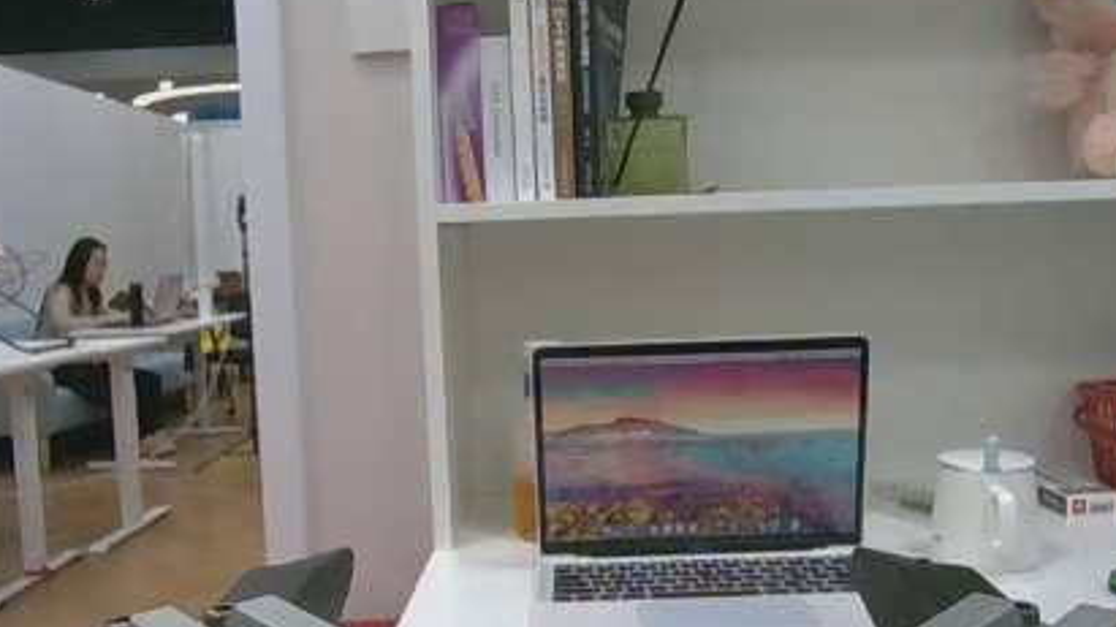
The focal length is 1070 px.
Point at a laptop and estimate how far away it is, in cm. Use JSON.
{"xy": [699, 465], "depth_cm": 97.2}
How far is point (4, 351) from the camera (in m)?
3.431
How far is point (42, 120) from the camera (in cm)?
553.0
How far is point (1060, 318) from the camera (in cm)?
127.2
